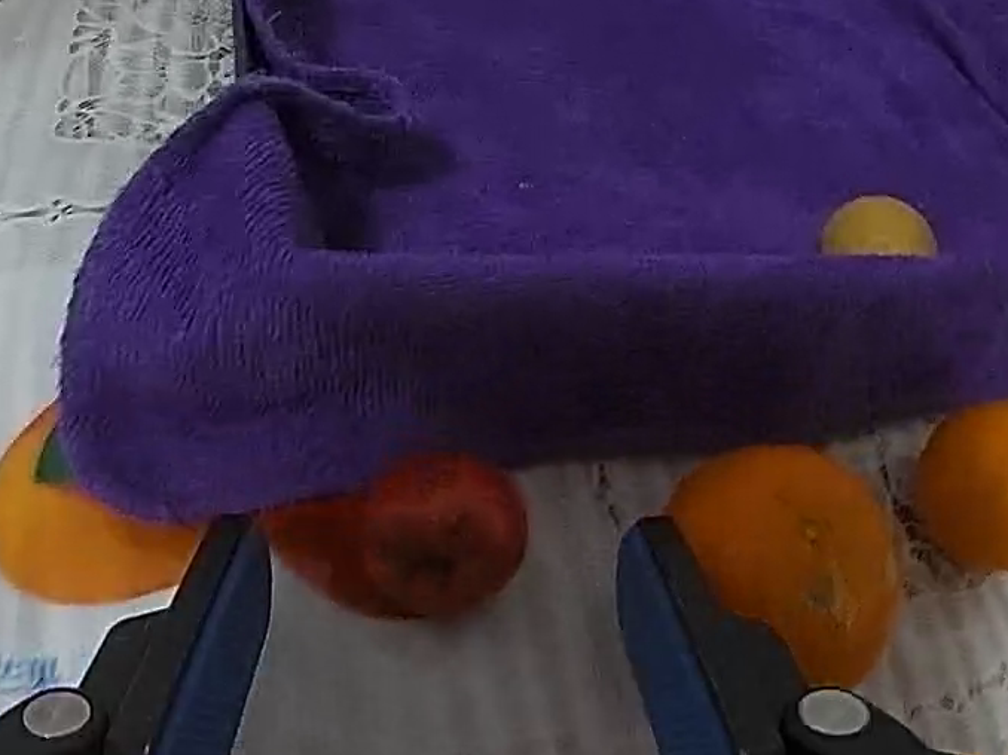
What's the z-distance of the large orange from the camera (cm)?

11 cm

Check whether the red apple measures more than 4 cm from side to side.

no

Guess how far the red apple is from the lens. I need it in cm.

13 cm

